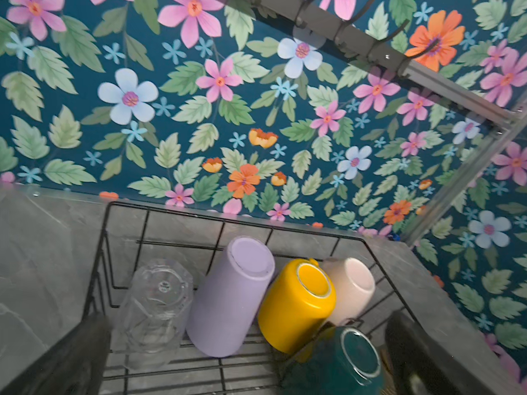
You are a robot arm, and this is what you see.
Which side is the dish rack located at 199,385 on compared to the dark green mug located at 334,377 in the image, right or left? Left.
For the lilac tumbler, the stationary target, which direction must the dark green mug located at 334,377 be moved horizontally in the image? Left.
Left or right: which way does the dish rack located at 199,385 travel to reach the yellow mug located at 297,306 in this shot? Right.
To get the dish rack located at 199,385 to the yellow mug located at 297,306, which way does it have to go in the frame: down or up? Up.
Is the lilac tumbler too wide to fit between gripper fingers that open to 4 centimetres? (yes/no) Yes.
